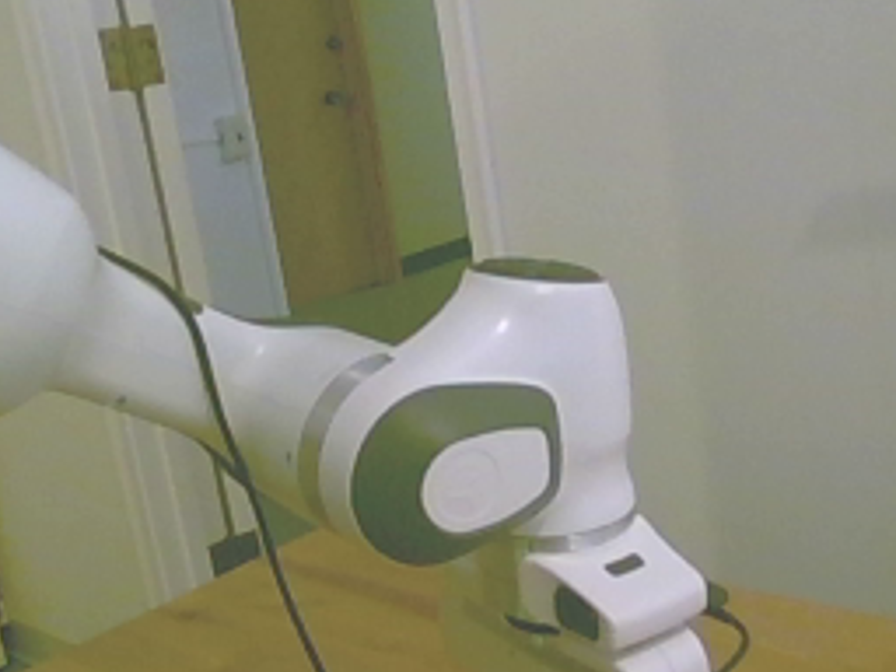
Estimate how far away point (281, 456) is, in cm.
65.0
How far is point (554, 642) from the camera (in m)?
0.724
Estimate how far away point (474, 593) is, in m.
0.780
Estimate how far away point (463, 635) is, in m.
0.796
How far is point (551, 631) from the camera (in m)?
0.709
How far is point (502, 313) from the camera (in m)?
0.646
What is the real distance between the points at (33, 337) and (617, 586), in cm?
30.4
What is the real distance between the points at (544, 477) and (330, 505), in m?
0.099
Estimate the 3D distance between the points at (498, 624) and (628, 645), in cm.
13.1
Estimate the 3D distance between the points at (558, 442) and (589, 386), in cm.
3.6
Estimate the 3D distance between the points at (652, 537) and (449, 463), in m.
0.146
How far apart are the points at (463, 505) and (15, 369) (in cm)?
20.6
